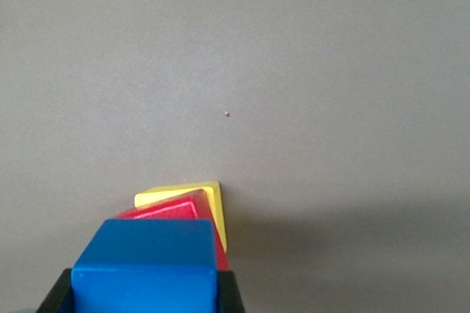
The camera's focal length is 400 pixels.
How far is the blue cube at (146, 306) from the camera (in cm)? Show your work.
True span ≈ 4.6 cm
Endpoints: (74, 305), (216, 307)
Apparent span = √((216 - 74)² + (307 - 305)²) = 142 px
Depth = focal length · true span / apparent span = 400 · 4.6 / 142 = 13.0 cm
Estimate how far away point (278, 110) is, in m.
0.279
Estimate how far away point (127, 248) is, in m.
0.141
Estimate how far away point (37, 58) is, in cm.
31.0
